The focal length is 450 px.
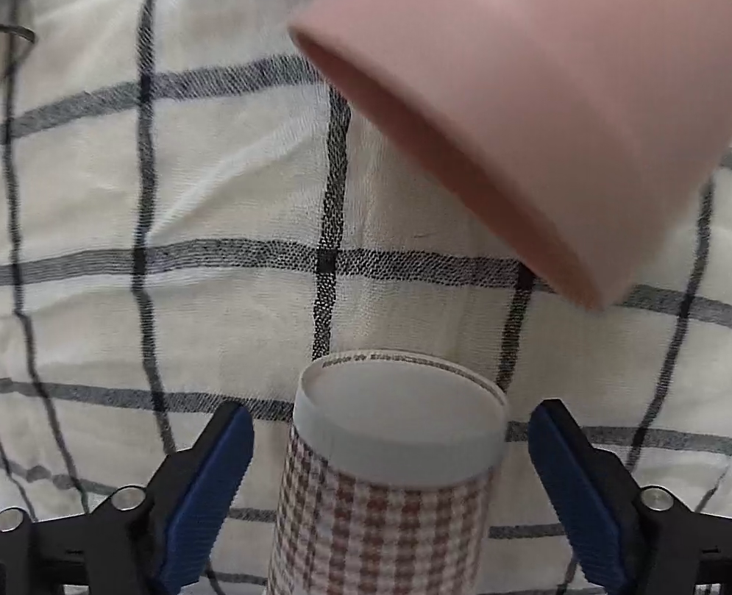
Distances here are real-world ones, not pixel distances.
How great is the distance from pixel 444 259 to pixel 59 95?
13.4cm

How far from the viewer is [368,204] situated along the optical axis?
4.63 inches

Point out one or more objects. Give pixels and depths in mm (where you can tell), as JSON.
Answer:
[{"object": "checked paper cup", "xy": [382, 526], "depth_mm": 97}, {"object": "pink cup", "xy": [551, 78]}, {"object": "plaid tablecloth", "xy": [235, 195], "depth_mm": 119}]

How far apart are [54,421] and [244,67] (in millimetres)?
162

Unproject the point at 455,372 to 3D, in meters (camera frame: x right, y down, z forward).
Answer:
(0.026, 0.022, 0.128)

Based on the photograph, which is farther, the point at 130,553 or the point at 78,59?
the point at 78,59

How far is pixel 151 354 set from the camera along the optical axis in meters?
0.140

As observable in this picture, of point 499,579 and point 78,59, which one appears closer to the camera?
point 78,59

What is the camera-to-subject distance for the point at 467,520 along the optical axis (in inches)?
4.06

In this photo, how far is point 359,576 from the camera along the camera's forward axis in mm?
97

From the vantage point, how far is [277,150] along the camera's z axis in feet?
0.375

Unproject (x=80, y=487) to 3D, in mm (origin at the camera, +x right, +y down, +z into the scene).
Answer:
(-136, 90, 170)

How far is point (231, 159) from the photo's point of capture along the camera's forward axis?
116 mm

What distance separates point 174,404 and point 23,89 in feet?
0.408

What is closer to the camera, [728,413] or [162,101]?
[162,101]

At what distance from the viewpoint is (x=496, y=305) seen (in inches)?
4.91

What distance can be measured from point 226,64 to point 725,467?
24.2 centimetres

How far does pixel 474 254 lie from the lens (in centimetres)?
12.0
